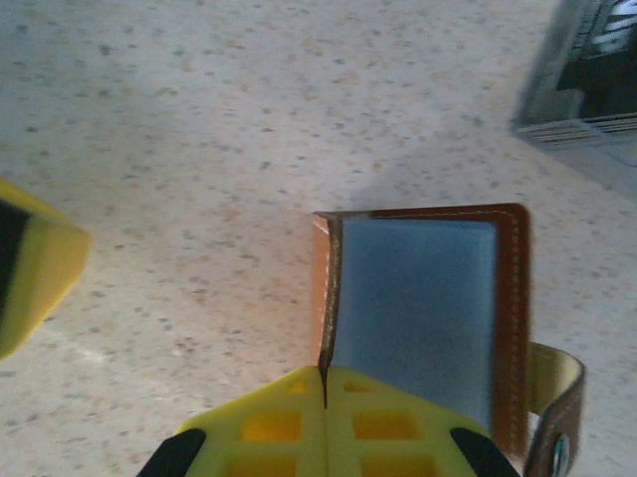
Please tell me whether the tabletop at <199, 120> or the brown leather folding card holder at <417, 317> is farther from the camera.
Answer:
The tabletop.
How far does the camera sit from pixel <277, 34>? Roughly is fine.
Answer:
157 mm.
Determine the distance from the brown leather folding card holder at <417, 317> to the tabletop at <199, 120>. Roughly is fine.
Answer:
111 mm.
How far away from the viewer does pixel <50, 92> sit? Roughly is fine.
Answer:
143 mm.
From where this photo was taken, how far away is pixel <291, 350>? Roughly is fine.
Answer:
165 mm.
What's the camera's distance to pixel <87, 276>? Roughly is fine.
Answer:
149 mm.
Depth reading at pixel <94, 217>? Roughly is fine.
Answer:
148 mm.
